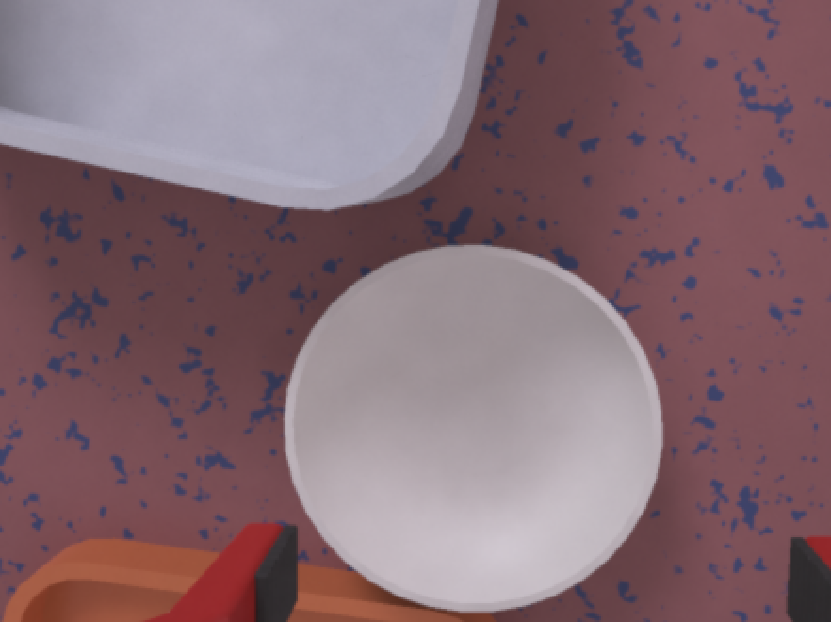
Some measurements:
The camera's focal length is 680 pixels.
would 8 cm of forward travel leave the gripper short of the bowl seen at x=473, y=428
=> Yes.
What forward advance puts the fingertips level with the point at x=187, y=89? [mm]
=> 128 mm.
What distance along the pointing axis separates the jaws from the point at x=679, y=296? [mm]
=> 127 mm.
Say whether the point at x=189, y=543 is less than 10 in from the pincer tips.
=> Yes.
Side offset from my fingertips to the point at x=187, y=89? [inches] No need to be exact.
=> 5 in left.
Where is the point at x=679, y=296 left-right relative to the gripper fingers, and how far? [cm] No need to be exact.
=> 6 cm right.
